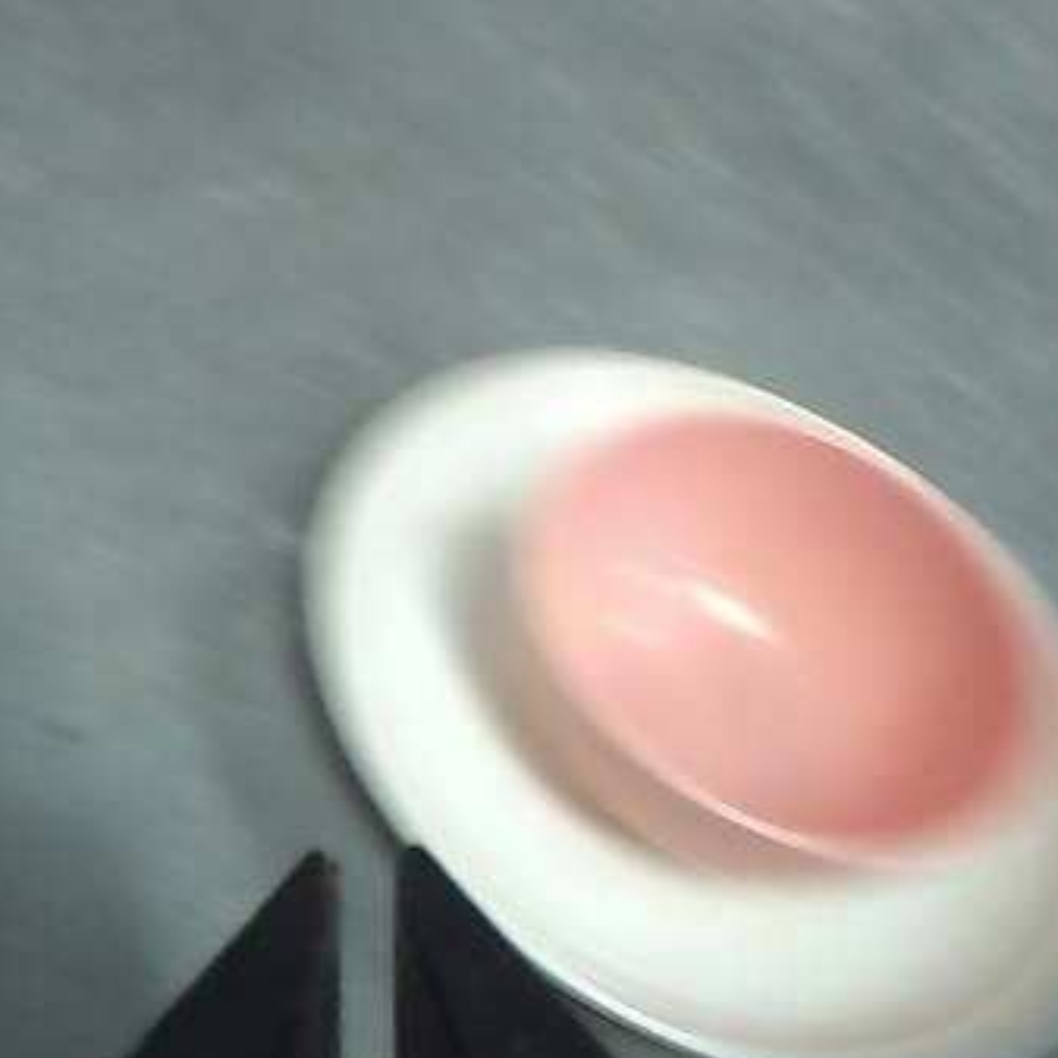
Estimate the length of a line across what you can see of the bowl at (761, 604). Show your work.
Real span ≈ 12.0 cm
Edge pixels: (526, 629), (1028, 646)
Span in the image = √((1028 − 526)² + (646 − 629)²) = 502 px
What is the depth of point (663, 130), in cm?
53.9
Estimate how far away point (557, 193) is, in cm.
50.2
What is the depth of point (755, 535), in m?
0.378
